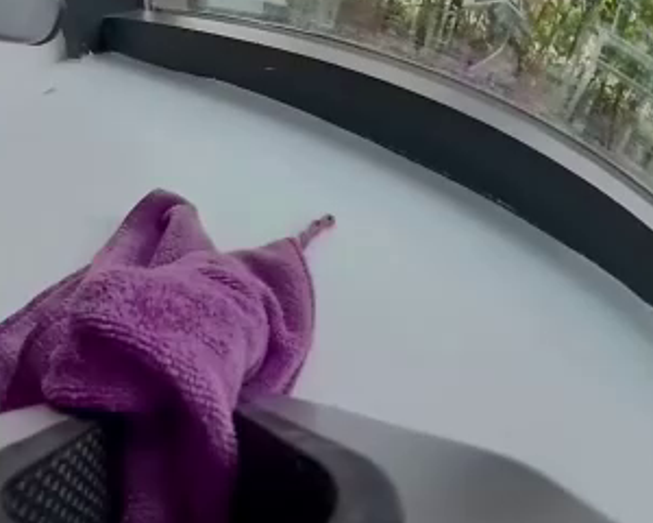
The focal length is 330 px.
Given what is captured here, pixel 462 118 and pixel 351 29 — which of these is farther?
pixel 351 29

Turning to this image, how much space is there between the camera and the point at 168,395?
0.072 meters

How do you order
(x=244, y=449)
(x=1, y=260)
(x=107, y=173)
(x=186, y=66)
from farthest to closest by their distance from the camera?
(x=186, y=66) → (x=107, y=173) → (x=1, y=260) → (x=244, y=449)

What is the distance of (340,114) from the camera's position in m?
0.285

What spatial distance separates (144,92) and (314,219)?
0.760 feet

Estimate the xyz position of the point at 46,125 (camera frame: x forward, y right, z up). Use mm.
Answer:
(200, -236, 121)

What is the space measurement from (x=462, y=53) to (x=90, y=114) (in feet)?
1.174

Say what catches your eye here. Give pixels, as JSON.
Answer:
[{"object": "cloth", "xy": [159, 319]}]

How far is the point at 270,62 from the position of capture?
0.276m

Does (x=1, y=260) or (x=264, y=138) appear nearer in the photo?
(x=1, y=260)

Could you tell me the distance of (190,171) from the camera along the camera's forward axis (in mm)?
209

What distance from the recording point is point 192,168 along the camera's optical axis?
8.33 inches

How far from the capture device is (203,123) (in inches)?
10.00

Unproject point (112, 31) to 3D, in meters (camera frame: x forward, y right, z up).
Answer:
(0.310, -0.259, 0.314)

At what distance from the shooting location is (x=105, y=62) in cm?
30.9

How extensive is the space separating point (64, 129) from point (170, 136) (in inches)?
3.94

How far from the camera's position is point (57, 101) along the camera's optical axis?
0.228 m

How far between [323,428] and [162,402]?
40 mm
